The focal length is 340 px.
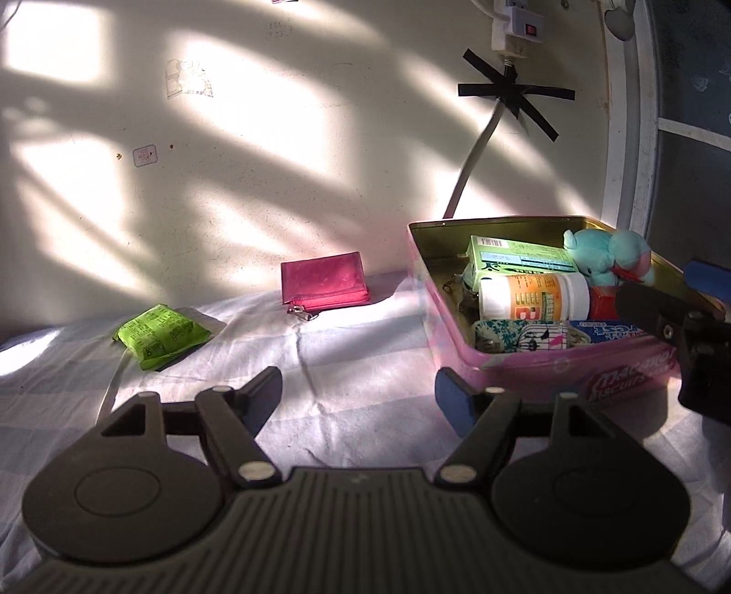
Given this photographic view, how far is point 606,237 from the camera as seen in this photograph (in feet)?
0.986

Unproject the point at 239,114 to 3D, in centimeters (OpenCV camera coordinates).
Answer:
(-14.2, -21.6, 35.3)

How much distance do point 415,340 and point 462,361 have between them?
0.406 ft

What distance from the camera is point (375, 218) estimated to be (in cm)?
45.5

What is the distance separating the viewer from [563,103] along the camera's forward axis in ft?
1.378

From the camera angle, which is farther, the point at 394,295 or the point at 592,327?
the point at 394,295

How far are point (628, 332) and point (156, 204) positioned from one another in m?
0.549

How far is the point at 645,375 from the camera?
0.645 ft

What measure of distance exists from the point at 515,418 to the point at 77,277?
562 millimetres

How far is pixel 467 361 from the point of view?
0.201 metres

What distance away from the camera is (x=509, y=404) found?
88mm

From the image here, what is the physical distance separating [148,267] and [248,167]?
0.200 metres

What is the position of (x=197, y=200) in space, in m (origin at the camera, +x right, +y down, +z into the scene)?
(-0.204, -0.119, 0.391)

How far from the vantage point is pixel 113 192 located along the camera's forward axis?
35.3cm

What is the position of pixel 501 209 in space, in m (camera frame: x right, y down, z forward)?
(0.225, -0.131, 0.488)

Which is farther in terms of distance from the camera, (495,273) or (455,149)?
(455,149)

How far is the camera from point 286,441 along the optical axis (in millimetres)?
230

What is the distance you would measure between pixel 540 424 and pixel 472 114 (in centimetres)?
44.7

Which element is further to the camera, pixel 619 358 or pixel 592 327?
pixel 592 327

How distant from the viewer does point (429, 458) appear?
0.675 ft

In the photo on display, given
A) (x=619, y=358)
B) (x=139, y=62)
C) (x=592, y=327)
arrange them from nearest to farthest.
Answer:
1. (x=619, y=358)
2. (x=592, y=327)
3. (x=139, y=62)

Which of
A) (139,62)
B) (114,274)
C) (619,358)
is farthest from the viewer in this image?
(114,274)

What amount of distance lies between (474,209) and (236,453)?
486 millimetres
